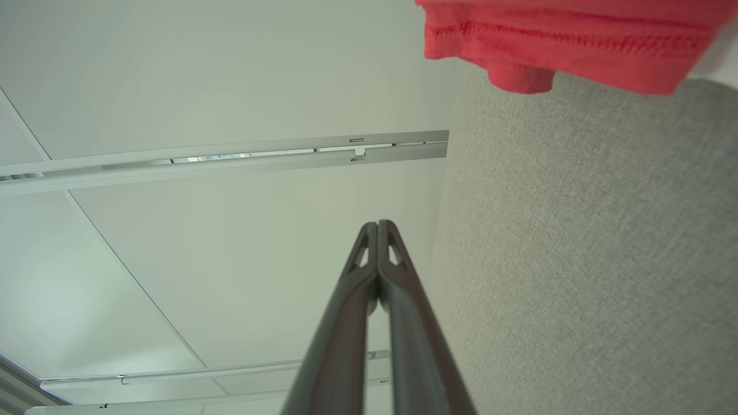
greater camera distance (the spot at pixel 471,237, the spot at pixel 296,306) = spot at pixel 296,306
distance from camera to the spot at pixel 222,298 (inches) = 39.8
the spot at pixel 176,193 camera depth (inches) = 29.5
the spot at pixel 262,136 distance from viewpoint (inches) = 27.2
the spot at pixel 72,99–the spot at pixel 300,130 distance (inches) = 20.1
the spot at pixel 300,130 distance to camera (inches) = 27.4
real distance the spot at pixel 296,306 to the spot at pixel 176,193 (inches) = 22.6
